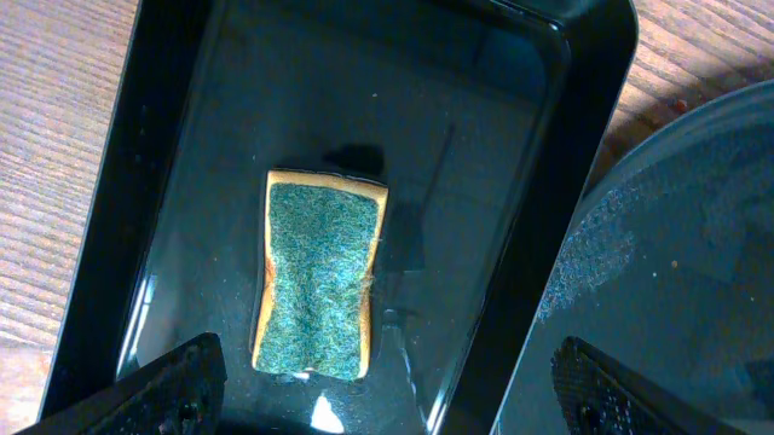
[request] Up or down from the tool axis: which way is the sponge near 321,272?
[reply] Move down.
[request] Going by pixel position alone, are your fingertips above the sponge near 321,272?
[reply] No.
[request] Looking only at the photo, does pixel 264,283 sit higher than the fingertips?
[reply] Yes.
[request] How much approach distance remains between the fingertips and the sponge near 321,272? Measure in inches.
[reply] 2.9 inches.
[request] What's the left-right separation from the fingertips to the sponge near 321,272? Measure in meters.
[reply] Should be 0.030 meters to the left.
